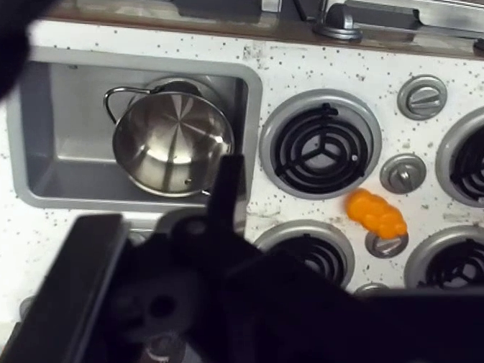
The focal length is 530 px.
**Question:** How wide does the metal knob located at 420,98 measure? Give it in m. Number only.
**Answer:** 0.052

